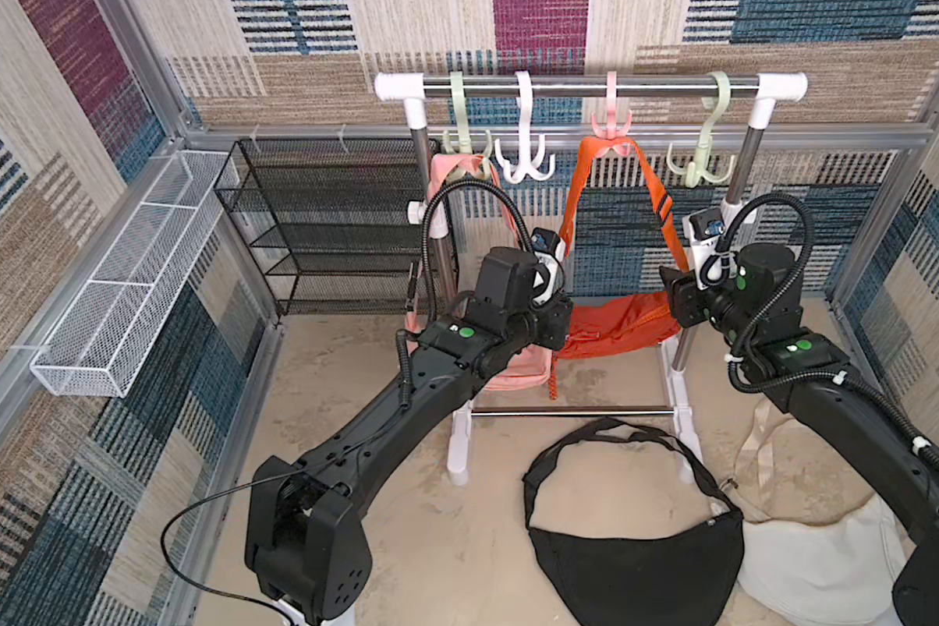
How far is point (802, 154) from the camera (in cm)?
101.9
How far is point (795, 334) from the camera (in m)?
0.65
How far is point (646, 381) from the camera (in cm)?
110.0
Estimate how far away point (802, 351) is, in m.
0.61
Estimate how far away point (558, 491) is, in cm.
96.0
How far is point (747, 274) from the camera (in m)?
0.63
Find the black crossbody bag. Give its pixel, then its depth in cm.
(647, 594), 82.9 cm
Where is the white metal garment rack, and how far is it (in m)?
(462, 415), 1.009 m
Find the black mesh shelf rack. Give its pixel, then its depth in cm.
(343, 210), 109.3 cm
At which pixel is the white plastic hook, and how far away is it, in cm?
(515, 174), 72.9 cm
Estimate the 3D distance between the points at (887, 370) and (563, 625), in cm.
76.8
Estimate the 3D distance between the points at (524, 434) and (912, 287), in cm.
72.2
